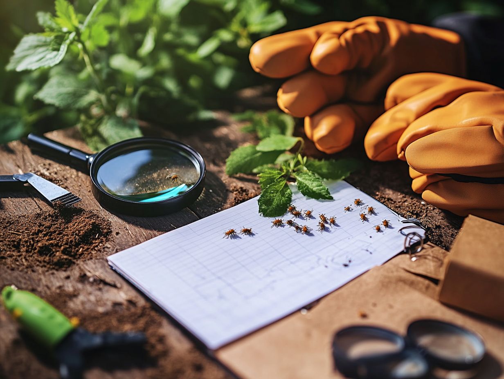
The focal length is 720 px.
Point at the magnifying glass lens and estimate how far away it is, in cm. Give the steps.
Position in the image: (149, 173)
Opposite edges: (96, 176), (200, 171)
Apparent size = sqrt((200 - 96)**2 + (176 - 171)**2) = 104 px
Physical size ~ 7.5 cm
Depth = focal length * physical size / apparent size = 720 * 7.5 / 104 = 51.9 cm
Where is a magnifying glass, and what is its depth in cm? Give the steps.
Position in the image: (136, 172)
Opposite edges: (30, 147), (202, 186)
Apparent size = sqrt((202 - 30)**2 + (186 - 147)**2) = 176 px
Physical size ~ 12.8 cm
Depth = focal length * physical size / apparent size = 720 * 12.8 / 176 = 52.4 cm
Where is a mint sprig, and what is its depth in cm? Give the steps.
Position in the image: (283, 164)
Opposite edges: (237, 117), (331, 196)
Apparent size = sqrt((331 - 237)**2 + (196 - 117)**2) = 123 px
Physical size ~ 9.3 cm
Depth = focal length * physical size / apparent size = 720 * 9.3 / 123 = 54.4 cm
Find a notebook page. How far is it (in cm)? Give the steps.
Position in the image: (257, 263)
Opposite edges: (138, 287), (400, 227)
Apparent size = sqrt((400 - 138)**2 + (287 - 227)**2) = 269 px
Physical size ~ 17.2 cm
Depth = focal length * physical size / apparent size = 720 * 17.2 / 269 = 46.0 cm
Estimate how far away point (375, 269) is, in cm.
45.5
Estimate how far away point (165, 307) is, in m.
0.426
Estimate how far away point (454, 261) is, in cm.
41.7
